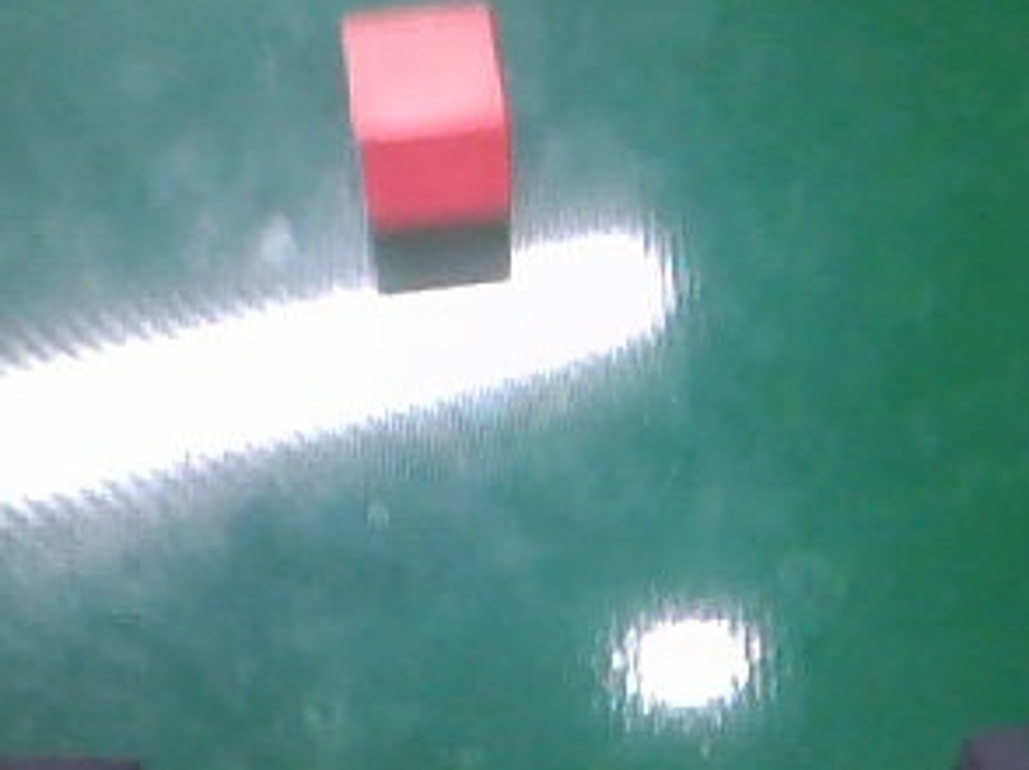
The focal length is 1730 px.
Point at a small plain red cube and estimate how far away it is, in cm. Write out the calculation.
Location: (428, 103)
Opposite edges: (418, 9), (441, 228)
Size in pixels = sqrt((441 - 418)^2 + (228 - 9)^2) = 220 px
True size: about 5.2 cm
Depth = focal length * true size / size in pixels = 1730 * 5.2 / 220 = 40.9 cm
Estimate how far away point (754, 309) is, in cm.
40.4
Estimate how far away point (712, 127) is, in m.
0.44
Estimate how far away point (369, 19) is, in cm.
45.6
